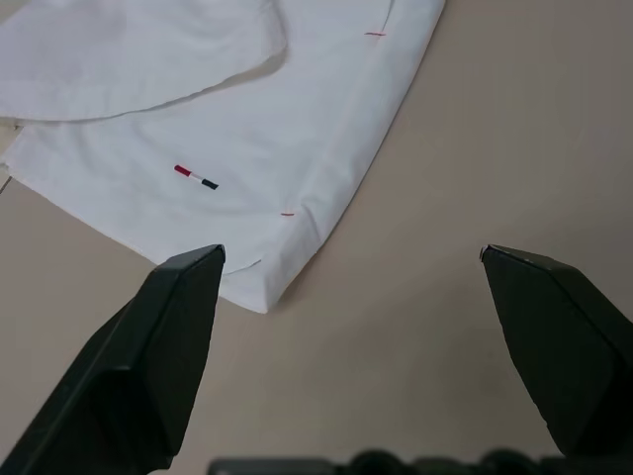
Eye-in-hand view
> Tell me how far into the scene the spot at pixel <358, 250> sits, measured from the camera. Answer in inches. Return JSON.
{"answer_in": 7.0}
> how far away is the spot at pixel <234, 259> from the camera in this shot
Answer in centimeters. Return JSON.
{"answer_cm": 19.3}
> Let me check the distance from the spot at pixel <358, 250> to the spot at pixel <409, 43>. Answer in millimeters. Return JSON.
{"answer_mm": 118}
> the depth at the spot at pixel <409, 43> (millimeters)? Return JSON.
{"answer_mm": 208}
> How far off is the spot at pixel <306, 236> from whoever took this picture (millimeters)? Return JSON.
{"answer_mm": 189}
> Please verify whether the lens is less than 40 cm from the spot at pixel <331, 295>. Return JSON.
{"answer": true}
